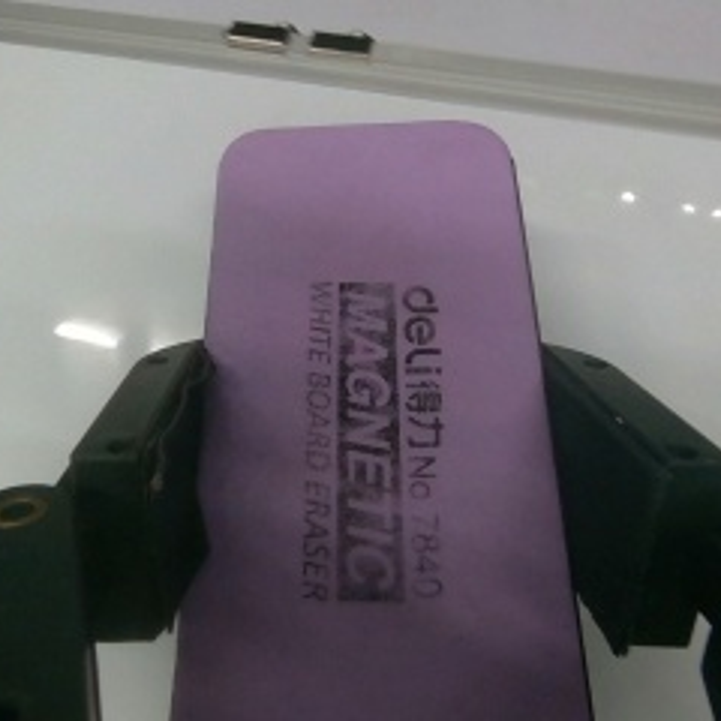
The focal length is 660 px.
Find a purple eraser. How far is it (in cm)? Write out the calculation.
Position in the image: (380, 608)
Opposite edges: (208, 422), (545, 422)
Size in pixels = 545 - 208 = 337 px
Actual size ≈ 4.3 cm
Distance = focal length * actual size / size in pixels = 660 * 4.3 / 337 = 8.4 cm
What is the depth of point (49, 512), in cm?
6.5
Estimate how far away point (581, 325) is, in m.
0.147
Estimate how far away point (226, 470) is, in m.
0.084
